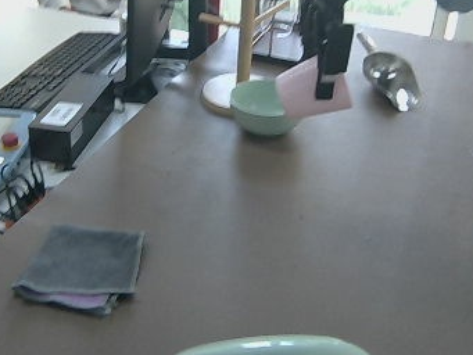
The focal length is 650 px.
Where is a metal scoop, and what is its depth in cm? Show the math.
Location: (389, 72)
Edge pixels: (371, 84), (399, 57)
Apparent size = √((399 - 371)² + (84 - 57)²) = 39 px
Physical size ≈ 7.2 cm
Depth = focal length · physical size / apparent size = 650 · 7.2 / 39 = 120.0 cm
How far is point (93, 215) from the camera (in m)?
0.864
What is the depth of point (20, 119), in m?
1.174
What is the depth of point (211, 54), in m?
1.432
